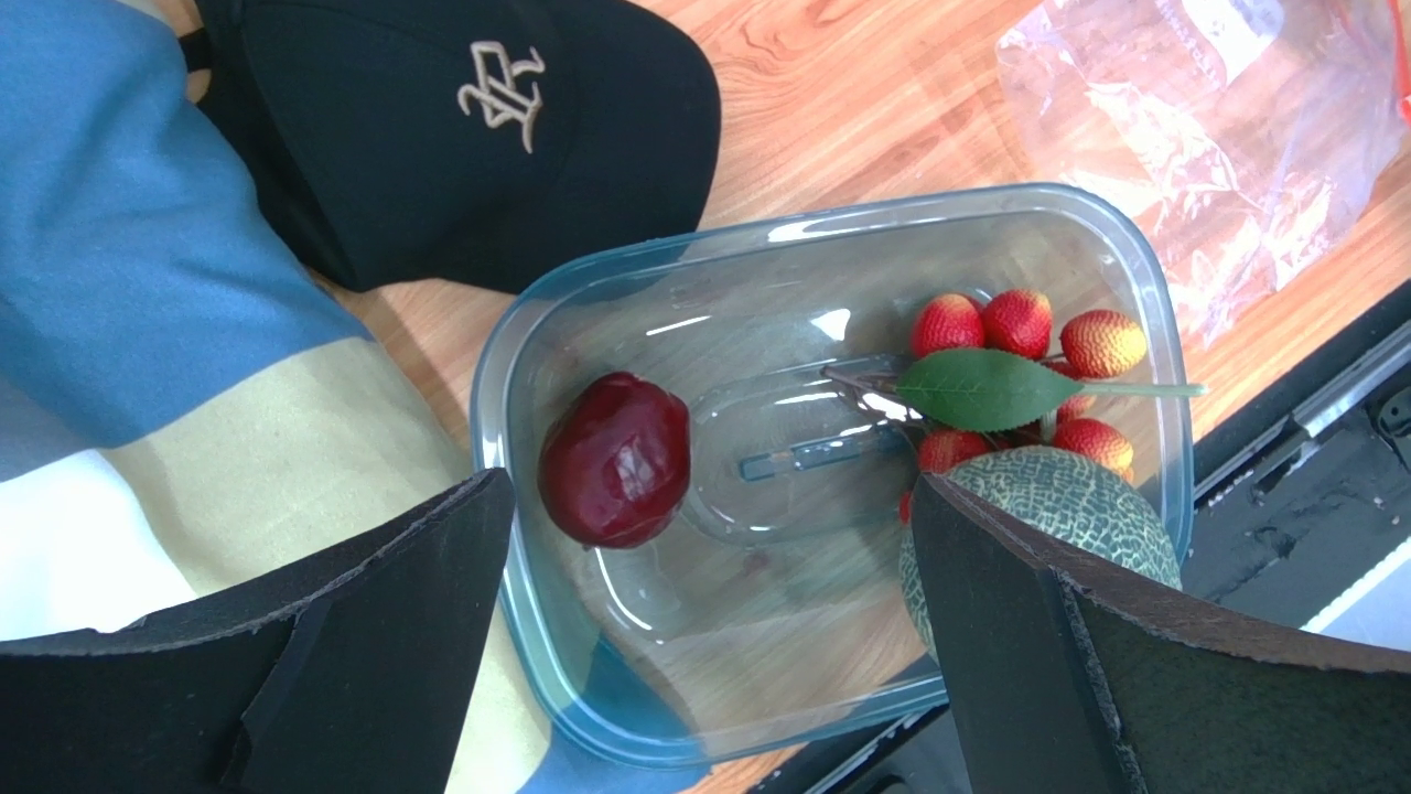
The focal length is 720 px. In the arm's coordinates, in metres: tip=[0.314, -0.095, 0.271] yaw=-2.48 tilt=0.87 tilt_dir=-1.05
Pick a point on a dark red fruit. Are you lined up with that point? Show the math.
Dark red fruit: pixel (616, 459)
Where the gripper would land if it went straight down: (650, 435)
Error right in the picture ≈ -0.016 m
Error up in the picture ≈ -0.011 m
Picture right, in the arm's axes = (cos(yaw), sin(yaw)) = (cos(-2.48), sin(-2.48)) = (-0.789, -0.614)
Picture up, in the arm's axes = (-sin(yaw), cos(yaw)) = (0.614, -0.789)
Move = error right × picture right + error up × picture up = -0.016 × (-0.789, -0.614) + (-0.011) × (0.614, -0.789) = (0.006, 0.019) m
New position = tip + move = (0.314, -0.095) + (0.006, 0.019) = (0.320, -0.076) m
Distance to move = √(0.006² + 0.019²) = 0.01992 m
Lined up (within 0.02 m)? 0.01992 < 0.02, so yes
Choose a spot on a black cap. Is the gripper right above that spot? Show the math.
Black cap: pixel (464, 132)
Where the gripper would land if it went straight down: (650, 435)
Error right in the picture ≈ -0.083 m
Error up in the picture ≈ 0.133 m
Picture right, in the arm's axes = (cos(yaw), sin(yaw)) = (cos(-2.48), sin(-2.48)) = (-0.789, -0.614)
Picture up, in the arm's axes = (-sin(yaw), cos(yaw)) = (0.614, -0.789)
Move = error right × picture right + error up × picture up = -0.083 × (-0.789, -0.614) + 0.133 × (0.614, -0.789) = (0.147, -0.054) m
New position = tip + move = (0.314, -0.095) + (0.147, -0.054) = (0.461, -0.149) m
Distance to move = √(0.147² + (-0.054)²) = 0.157 m
Lined up (within 0.02 m)? 0.157 ≥ 0.02, so no
